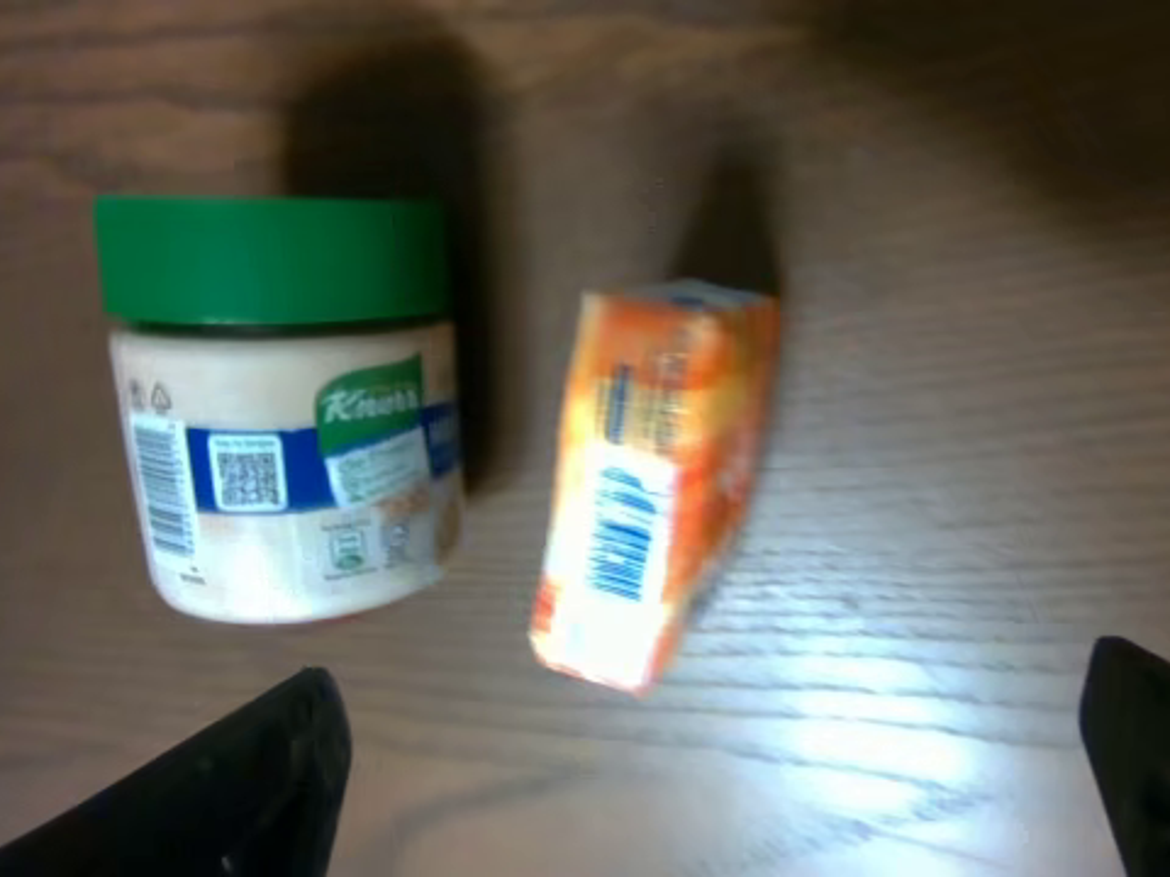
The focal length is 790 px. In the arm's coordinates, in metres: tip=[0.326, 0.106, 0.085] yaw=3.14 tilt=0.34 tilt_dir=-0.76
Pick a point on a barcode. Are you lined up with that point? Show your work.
Barcode: pixel (157, 434)
Where the gripper would land: (798, 504)
Error right in the image ~ -0.109 m
Error up in the image ~ 0.024 m
Image right, in the arm's axes = (cos(yaw), sin(yaw)) = (cos(3.14), sin(3.14)) = (-1.000, 0.002)
Image up, in the arm's axes = (-sin(yaw), cos(yaw)) = (-0.002, -1.000)
Move = error right * image right + error up * image up = -0.109 * (-1.000, 0.002) + 0.024 * (-0.002, -1.000) = (0.109, -0.024) m
Goal = tip + move = (0.326, 0.106) + (0.109, -0.024) = (0.435, 0.082) m
Distance to move = sqrt(0.109**2 + (-0.024)**2) = 0.112 m
Lined up (within 0.02 m)? 0.112 >= 0.02, so no
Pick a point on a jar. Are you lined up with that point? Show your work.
Jar: pixel (276, 293)
Where the gripper would land: (798, 504)
Error right in the image ~ -0.086 m
Error up in the image ~ 0.050 m
Image right, in the arm's axes = (cos(yaw), sin(yaw)) = (cos(3.14), sin(3.14)) = (-1.000, 0.002)
Image up, in the arm's axes = (-sin(yaw), cos(yaw)) = (-0.002, -1.000)
Move = error right * image right + error up * image up = -0.086 * (-1.000, 0.002) + 0.050 * (-0.002, -1.000) = (0.086, -0.050) m
Goal = tip + move = (0.326, 0.106) + (0.086, -0.050) = (0.412, 0.056) m
Distance to move = sqrt(0.086**2 + (-0.050)**2) = 0.099 m
Lined up (within 0.02 m)? 0.099 >= 0.02, so no
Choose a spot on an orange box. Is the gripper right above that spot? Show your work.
Orange box: pixel (678, 339)
Where the gripper would land: (798, 504)
Error right in the image ~ -0.014 m
Error up in the image ~ 0.042 m
Image right, in the arm's axes = (cos(yaw), sin(yaw)) = (cos(3.14), sin(3.14)) = (-1.000, 0.002)
Image up, in the arm's axes = (-sin(yaw), cos(yaw)) = (-0.002, -1.000)
Move = error right * image right + error up * image up = -0.014 * (-1.000, 0.002) + 0.042 * (-0.002, -1.000) = (0.014, -0.042) m
Goal = tip + move = (0.326, 0.106) + (0.014, -0.042) = (0.340, 0.064) m
Distance to move = sqrt(0.014**2 + (-0.042)**2) = 0.044 m
Lined up (within 0.02 m)? 0.044 >= 0.02, so no
